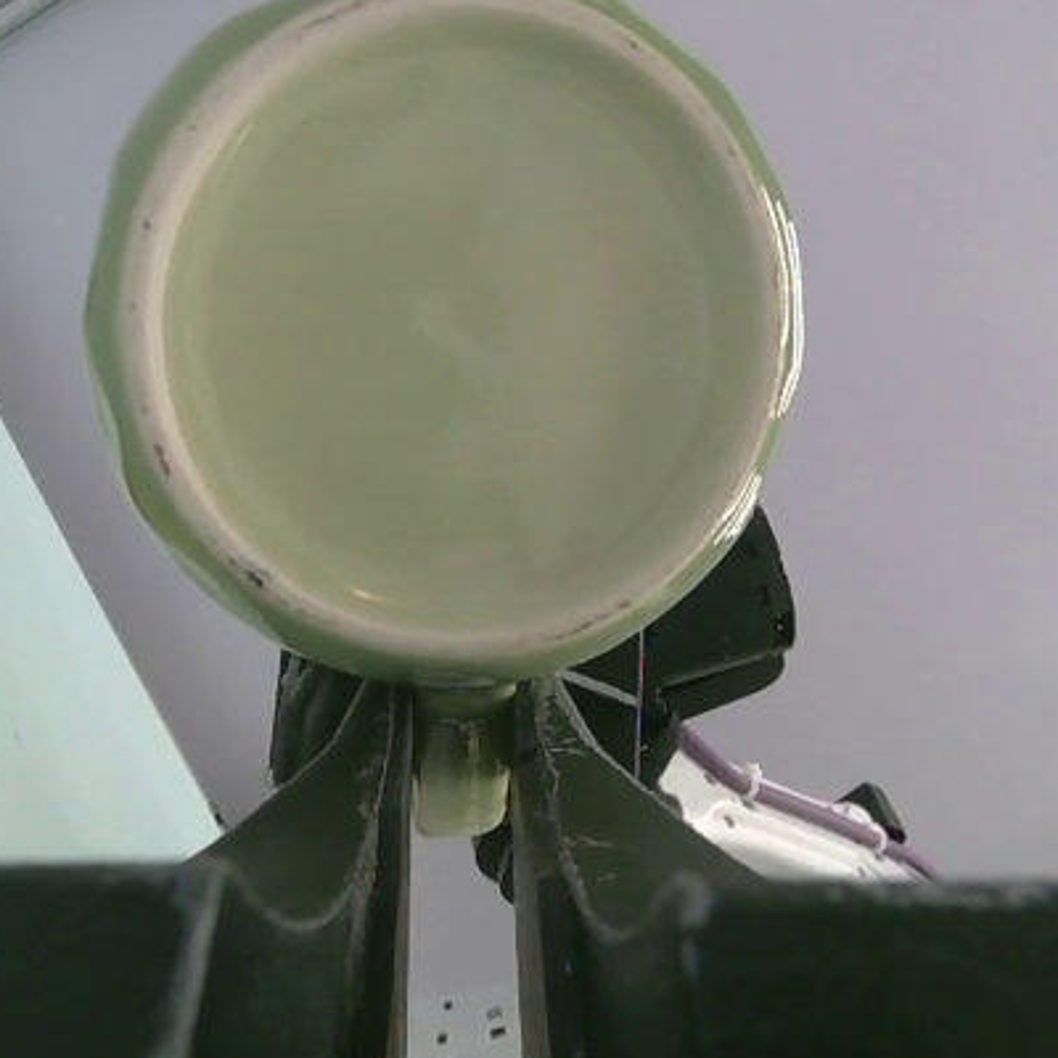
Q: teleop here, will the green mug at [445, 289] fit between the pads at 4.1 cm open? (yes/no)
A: no
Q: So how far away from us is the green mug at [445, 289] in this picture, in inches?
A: 4.2
